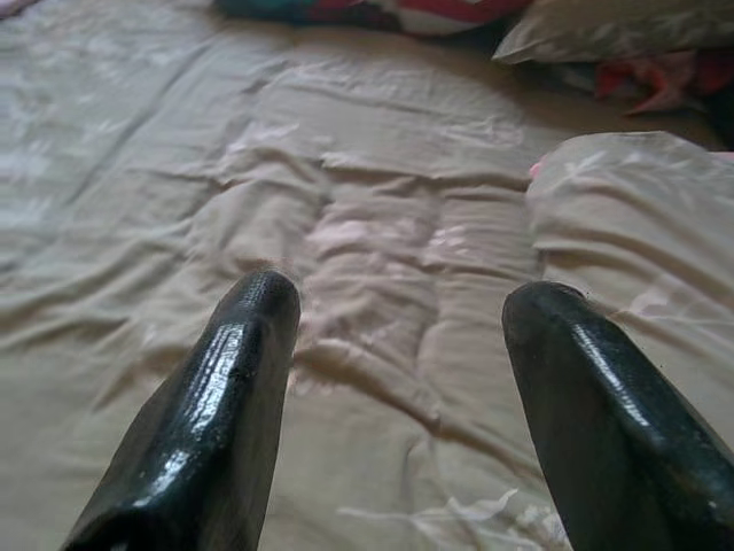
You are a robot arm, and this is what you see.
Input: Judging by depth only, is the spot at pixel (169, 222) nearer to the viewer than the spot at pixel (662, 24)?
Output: Yes
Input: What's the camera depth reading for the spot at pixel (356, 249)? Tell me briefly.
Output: Looks like 54.1 cm.
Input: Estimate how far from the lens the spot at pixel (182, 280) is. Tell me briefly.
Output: Approximately 48.1 cm.
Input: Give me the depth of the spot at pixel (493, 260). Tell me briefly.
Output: About 54.5 cm from the camera.
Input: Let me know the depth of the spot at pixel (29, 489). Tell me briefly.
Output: Estimated at 33.6 cm.
